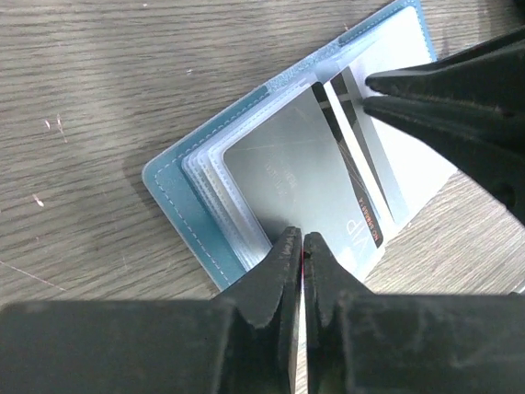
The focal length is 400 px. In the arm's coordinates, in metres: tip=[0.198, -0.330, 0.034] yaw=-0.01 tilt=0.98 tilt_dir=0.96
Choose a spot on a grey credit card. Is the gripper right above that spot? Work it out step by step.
Grey credit card: pixel (289, 161)
Spot straight below the gripper: (300, 238)
Gap right in the image ≈ -0.003 m
Gap up in the image ≈ 0.028 m
Image right, in the arm's axes = (cos(yaw), sin(yaw)) = (cos(-0.01), sin(-0.01)) = (1.000, -0.010)
Image up, in the arm's axes = (-sin(yaw), cos(yaw)) = (0.010, 1.000)
Move = gap right * image right + gap up * image up = -0.003 * (1.000, -0.010) + 0.028 * (0.010, 1.000) = (-0.003, 0.028) m
New position = tip + move = (0.198, -0.330) + (-0.003, 0.028) = (0.195, -0.302) m
Distance to move = sqrt((-0.003)^2 + 0.028^2) = 0.028 m
Lined up (within 0.02 m)? 0.028 >= 0.02, so no
